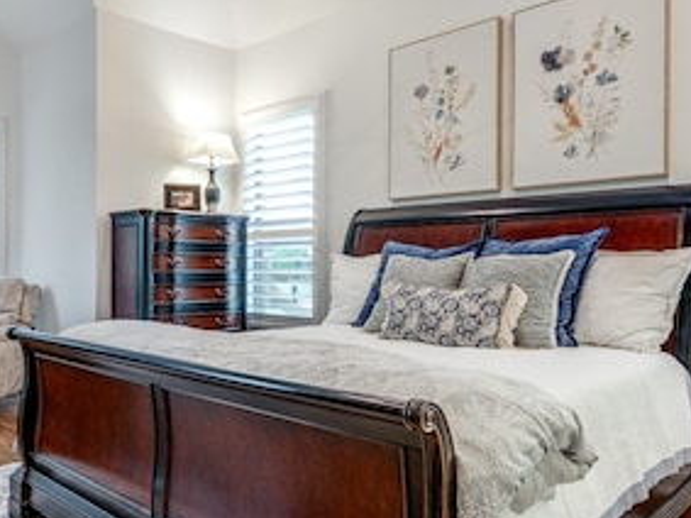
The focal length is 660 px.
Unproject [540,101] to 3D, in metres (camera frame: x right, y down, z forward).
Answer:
(1.04, -0.87, 3.94)

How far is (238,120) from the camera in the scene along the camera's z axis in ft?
18.3

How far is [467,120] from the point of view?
4223 mm

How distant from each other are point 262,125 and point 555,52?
2335mm

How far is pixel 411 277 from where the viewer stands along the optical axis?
359 centimetres

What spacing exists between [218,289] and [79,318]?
1.11 m

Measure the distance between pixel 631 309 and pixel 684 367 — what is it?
35cm

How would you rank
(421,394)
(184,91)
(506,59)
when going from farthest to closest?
(184,91), (506,59), (421,394)

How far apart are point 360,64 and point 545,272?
2292 mm

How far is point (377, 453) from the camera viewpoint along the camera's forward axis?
5.02 feet

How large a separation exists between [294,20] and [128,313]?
101 inches

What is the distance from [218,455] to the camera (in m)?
1.95

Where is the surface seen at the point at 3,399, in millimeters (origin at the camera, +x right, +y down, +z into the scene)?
(-2770, 1136, 4969)

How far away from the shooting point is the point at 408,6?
179 inches

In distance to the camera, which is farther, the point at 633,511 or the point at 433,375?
the point at 633,511

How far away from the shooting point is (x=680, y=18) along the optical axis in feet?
11.7

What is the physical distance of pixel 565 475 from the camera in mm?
1695

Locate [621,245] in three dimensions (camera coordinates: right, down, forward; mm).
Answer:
(1307, -57, 3490)

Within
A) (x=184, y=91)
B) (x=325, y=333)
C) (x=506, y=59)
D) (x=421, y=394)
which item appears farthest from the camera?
(x=184, y=91)

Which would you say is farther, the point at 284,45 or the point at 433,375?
the point at 284,45

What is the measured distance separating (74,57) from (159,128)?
84 cm

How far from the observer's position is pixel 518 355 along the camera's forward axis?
111 inches

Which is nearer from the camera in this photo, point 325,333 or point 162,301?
point 325,333
